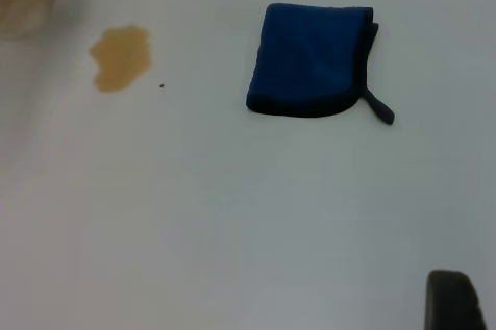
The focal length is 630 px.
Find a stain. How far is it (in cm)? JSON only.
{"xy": [121, 52], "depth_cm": 61.3}
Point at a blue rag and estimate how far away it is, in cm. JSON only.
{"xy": [314, 52], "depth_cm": 59.0}
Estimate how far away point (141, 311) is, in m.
0.48
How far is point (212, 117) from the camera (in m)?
0.57
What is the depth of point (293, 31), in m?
0.60
